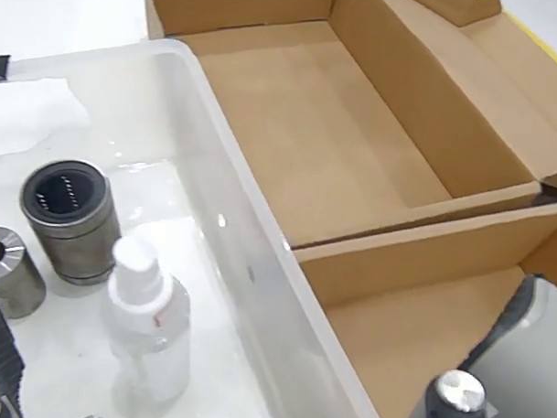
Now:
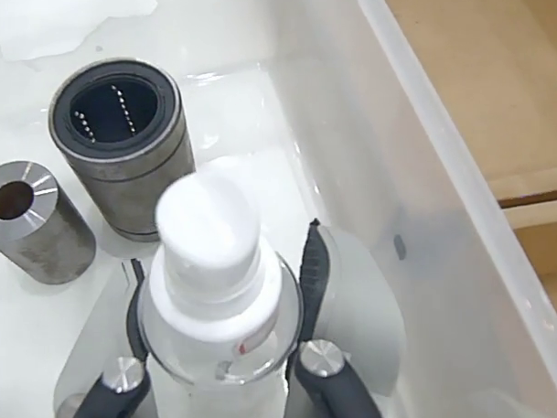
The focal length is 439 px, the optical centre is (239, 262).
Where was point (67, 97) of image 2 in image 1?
[32, 184]
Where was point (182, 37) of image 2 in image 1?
[109, 141]
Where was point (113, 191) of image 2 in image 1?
[63, 246]
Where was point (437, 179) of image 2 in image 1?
[257, 228]
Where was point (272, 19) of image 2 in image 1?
[173, 129]
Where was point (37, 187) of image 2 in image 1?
[8, 245]
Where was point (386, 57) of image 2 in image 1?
[230, 161]
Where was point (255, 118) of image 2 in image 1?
[164, 196]
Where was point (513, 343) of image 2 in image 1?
[296, 312]
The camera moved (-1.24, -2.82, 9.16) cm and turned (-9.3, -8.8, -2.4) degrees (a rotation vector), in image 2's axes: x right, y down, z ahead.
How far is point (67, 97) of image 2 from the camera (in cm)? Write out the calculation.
In image 1: (32, 184)
Lens distortion: small
Corrected for the turn = (32, 184) rotated by (9.3, 8.8, 2.4) degrees = (107, 107)
Shift in x = 107 - 67 = 40 px
Pixels from centre = 107 - 239 = -132 px
Depth = (focal length × move right - pixels from centre × move ahead) / shift = (439 × (-1.24) - (-132) × 9.16) / 40 = (-544.36 - (-1209.12)) / 40 = 664.76 / 40 = 16.6 cm
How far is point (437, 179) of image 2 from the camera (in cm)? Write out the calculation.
In image 1: (257, 228)
Lens distortion: small
Corrected for the turn = (257, 228) rotated by (9.3, 8.8, 2.4) degrees = (330, 156)
Shift in x = 330 - 437 = -107 px
Pixels from centre = 330 - 239 = 91 px
Depth = (focal length × move right - pixels from centre × move ahead) / shift = (439 × (-1.24) - 91 × 9.16) / (-107) = (-544.36 - 833.56) / (-107) = -1377.92 / (-107) = 12.9 cm
